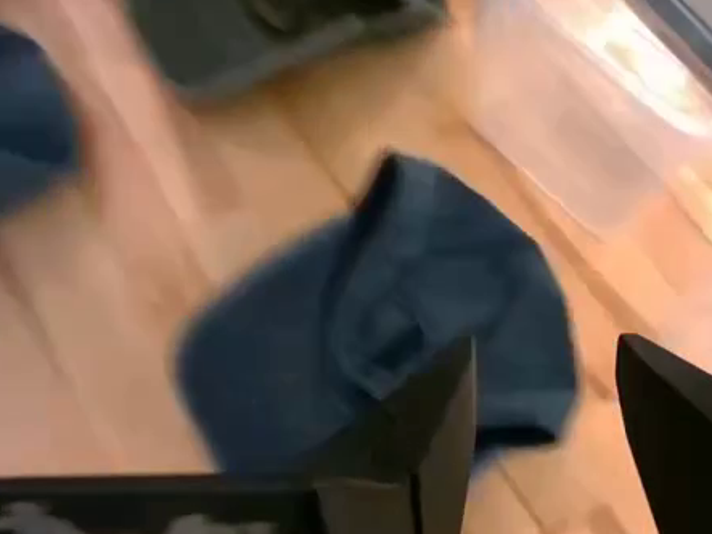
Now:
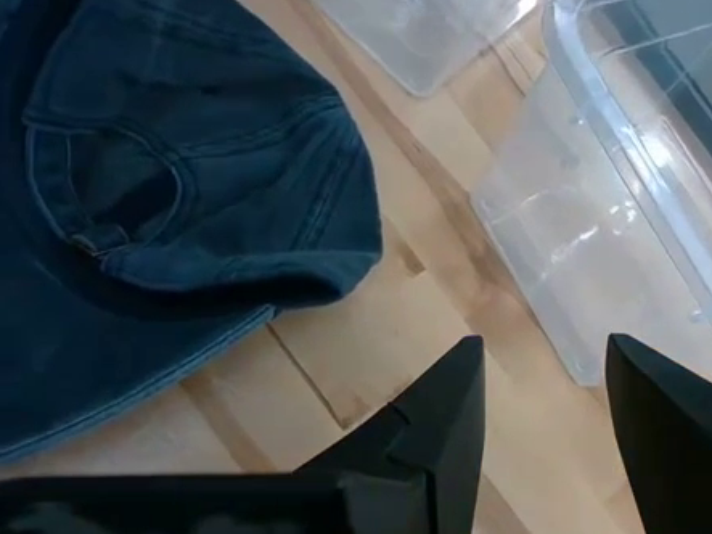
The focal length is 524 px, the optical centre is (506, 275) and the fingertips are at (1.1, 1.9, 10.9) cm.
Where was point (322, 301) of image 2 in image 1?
[539, 441]
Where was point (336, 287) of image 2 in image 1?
[549, 429]
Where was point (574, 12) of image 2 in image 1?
out of view
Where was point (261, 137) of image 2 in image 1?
[485, 290]
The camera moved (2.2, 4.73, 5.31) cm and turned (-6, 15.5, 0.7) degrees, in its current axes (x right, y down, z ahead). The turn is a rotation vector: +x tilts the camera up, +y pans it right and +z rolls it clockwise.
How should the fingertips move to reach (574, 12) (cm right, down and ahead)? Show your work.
Same point in image 1: out of view, so can't triangulate
Depth by eye ≈ 19.9 cm
Right of the camera = (x − centre x) × depth / focal length = (574 − 506) × 19.9 / 524 = 2.6 cm
Down from the camera = (y − centre y) × depth / focal length = (12 − 275) × 19.9 / 524 = -10.0 cm
From the fingertips = (right, down, depth) − fingertips = (2.6, -10.0, 19.9) − (1.1, 1.9, 10.9) = (1.5, -11.9, 9.0) cm
Would closing now pinch that exact spot? no
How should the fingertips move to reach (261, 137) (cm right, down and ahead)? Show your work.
Same point in image 1: (485, 290)
Lens distortion: small
With the camera's turn undone = (485, 290) rotated by (6, -15.5, -0.7) degrees = (337, 235)
Parallax in y = 235 − 137 = 98 px
Pixels from centre = 235 − 275 = -40 px
Depth = (focal length × move down − pixels from centre × move ahead) / parallax = (524 × 4.73 − (-40) × 5.31) / 98 = (2478.52 − (-212.4)) / 98 = 2690.92 / 98 = 27.5 cm
Right of the camera ≈ -13.0 cm
Down from the camera ≈ -7.3 cm
From the fingertips = (right, down, depth) − fingertips = (-13.0, -7.3, 27.5) − (1.1, 1.9, 10.9) = (-14.1, -9.2, 16.6) cm
Would closing now pinch that exact spot? no
